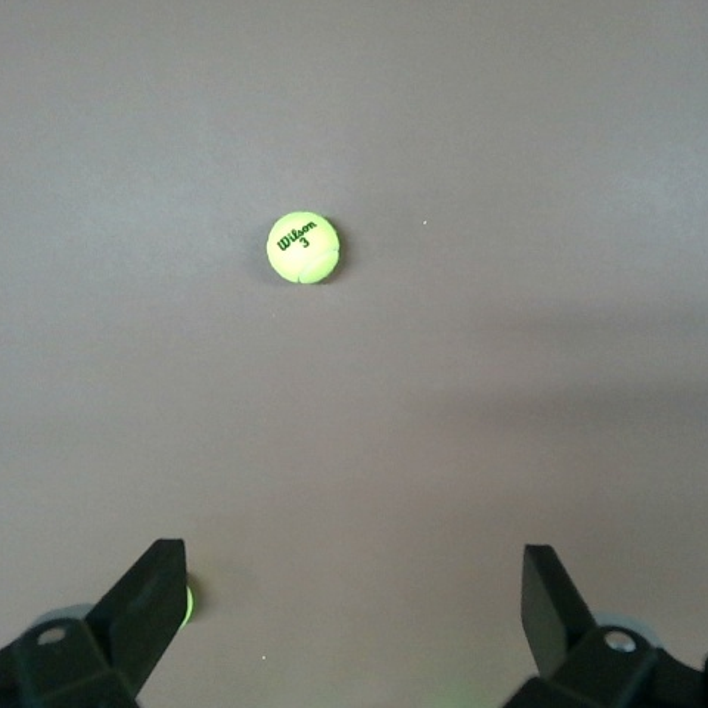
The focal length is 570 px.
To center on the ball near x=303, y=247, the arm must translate left.
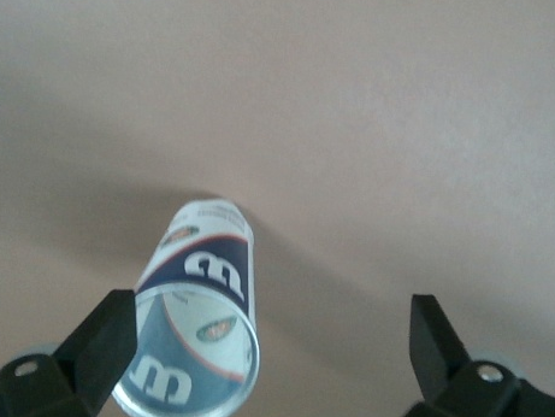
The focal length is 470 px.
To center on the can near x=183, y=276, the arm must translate left.
